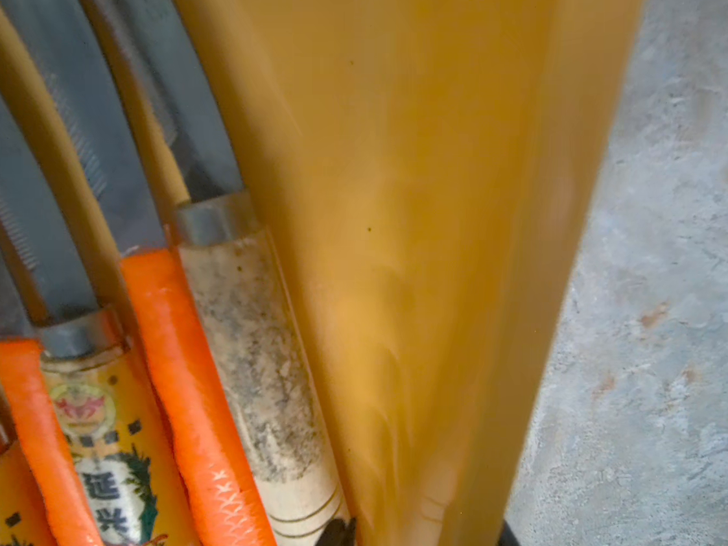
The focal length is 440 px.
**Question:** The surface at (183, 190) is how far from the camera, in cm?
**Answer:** 10.2 centimeters

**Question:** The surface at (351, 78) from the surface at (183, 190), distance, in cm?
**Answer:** 4.4 centimeters

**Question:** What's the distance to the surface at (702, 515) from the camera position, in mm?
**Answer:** 157 millimeters

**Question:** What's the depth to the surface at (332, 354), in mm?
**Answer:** 123 millimeters

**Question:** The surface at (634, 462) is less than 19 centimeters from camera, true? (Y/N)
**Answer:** Y

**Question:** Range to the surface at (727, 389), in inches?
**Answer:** 5.3 inches

